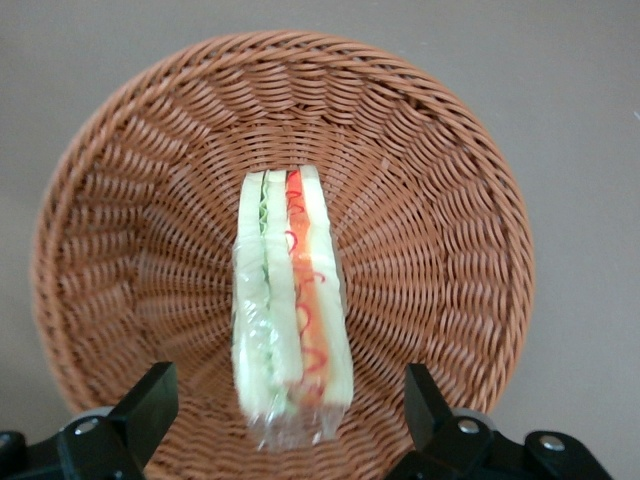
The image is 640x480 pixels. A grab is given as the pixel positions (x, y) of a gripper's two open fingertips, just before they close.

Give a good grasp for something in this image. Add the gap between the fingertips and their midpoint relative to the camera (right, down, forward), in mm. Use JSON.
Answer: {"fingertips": [[208, 353], [371, 334]], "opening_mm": 77, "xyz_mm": [-15, 47, 183]}

